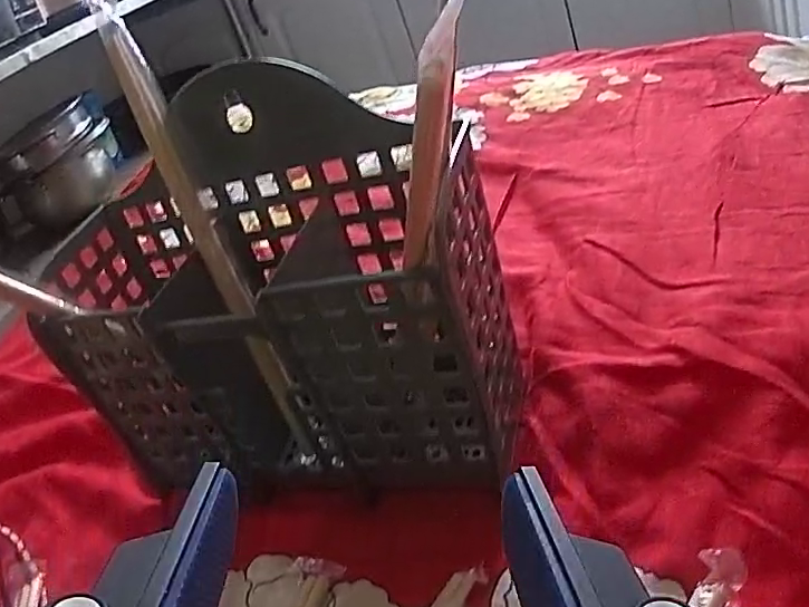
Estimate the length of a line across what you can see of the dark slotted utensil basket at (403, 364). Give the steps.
Physical size ~ 17.0 cm
Opposite edges: (276, 61), (276, 483)
Size in the image = 483 - 61 = 422 px
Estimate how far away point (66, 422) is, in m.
0.374
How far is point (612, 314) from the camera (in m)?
0.296
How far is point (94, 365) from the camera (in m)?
0.266
